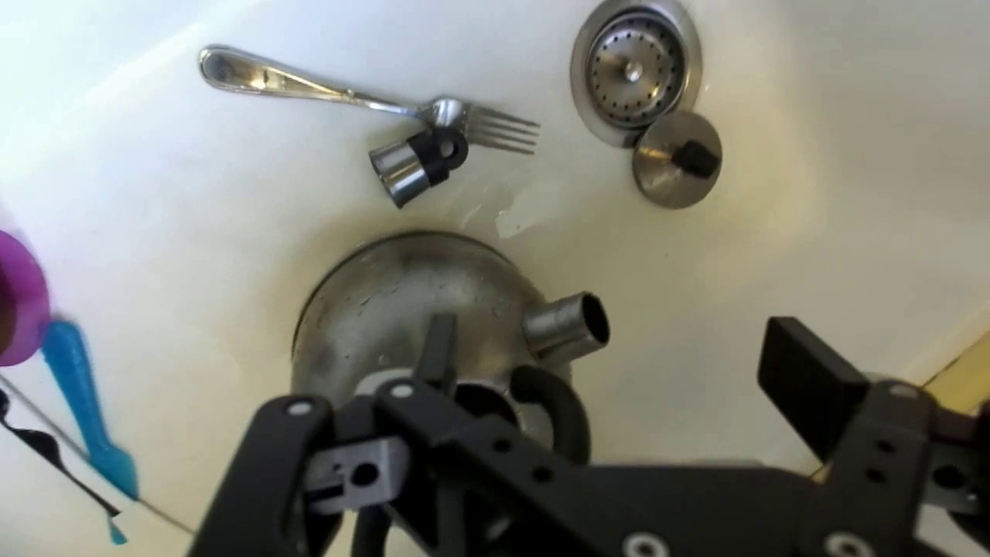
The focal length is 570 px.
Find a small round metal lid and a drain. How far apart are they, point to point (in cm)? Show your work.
Small round metal lid: at (678, 148), depth ~ 44.0 cm
Drain: at (637, 47), depth ~ 42.1 cm
Difference in the image plane ~ 7.9 cm
Depth difference = 44.0 - 42.1 = 1.9 cm
Straight-line distance = sqrt(difference in the image plane**2 + depth difference**2) = sqrt(7.9**2 + 1.9**2) = 8.1 cm
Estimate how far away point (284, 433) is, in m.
0.10
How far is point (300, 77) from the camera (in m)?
0.36
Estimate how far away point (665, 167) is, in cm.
44.3
